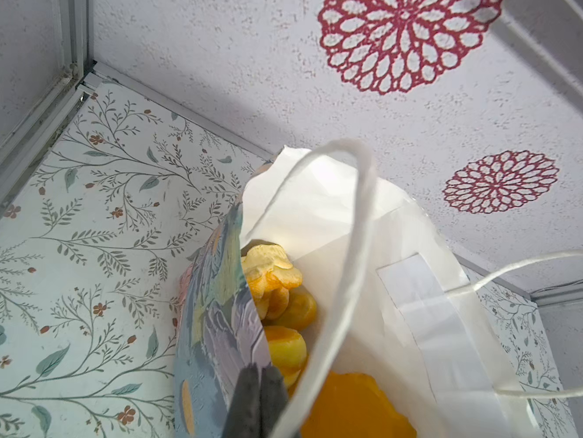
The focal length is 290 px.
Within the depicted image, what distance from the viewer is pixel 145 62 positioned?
0.442m

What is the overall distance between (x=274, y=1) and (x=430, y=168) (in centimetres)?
37.9

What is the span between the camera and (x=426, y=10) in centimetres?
36.9

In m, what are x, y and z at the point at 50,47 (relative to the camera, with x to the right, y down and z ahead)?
(-0.343, -0.228, 0.379)

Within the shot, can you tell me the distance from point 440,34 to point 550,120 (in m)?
0.224

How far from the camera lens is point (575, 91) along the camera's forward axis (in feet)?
1.428

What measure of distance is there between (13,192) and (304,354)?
365 millimetres

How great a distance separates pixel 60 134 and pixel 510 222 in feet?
2.715

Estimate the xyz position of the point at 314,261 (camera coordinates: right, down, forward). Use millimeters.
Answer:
(21, 39, 300)

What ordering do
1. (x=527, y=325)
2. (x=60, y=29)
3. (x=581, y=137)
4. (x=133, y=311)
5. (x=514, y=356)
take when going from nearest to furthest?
(x=133, y=311)
(x=60, y=29)
(x=581, y=137)
(x=514, y=356)
(x=527, y=325)

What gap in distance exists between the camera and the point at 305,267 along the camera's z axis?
309 mm

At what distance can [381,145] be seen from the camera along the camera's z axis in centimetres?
53.7

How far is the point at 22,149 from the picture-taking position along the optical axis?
0.352m

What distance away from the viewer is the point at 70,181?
1.121 feet

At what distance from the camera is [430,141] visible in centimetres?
52.1

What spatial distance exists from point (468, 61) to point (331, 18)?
0.626ft

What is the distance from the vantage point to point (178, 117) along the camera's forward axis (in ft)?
1.532

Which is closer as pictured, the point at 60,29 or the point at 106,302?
the point at 106,302

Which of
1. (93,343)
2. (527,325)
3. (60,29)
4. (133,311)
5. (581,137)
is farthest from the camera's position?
(527,325)

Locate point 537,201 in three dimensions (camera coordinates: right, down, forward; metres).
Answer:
(0.459, -0.032, 0.610)

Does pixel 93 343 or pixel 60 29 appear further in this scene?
pixel 60 29

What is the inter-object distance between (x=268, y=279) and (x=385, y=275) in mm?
100

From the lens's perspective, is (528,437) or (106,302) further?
(106,302)
